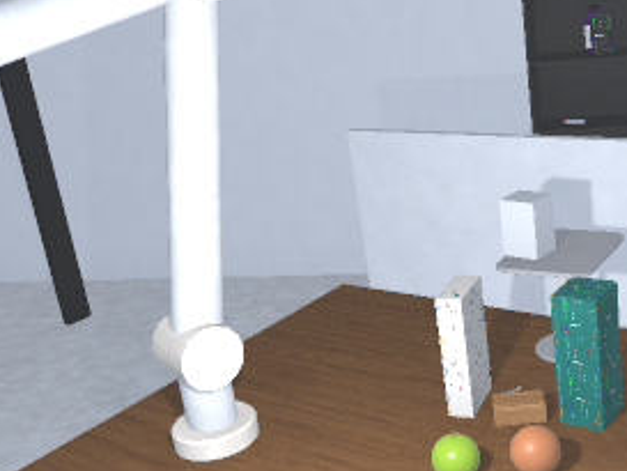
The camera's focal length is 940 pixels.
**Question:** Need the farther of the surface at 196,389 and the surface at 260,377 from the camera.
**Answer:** surface at 260,377

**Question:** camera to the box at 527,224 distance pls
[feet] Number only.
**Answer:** 4.7

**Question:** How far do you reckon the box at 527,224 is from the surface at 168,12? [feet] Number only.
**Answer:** 2.0

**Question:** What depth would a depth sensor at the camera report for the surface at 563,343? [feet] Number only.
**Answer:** 4.2

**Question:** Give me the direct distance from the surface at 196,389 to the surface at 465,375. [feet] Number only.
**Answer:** 1.3

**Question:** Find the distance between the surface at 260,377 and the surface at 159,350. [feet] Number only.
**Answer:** 0.9

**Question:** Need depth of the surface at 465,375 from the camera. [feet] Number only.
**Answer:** 4.5

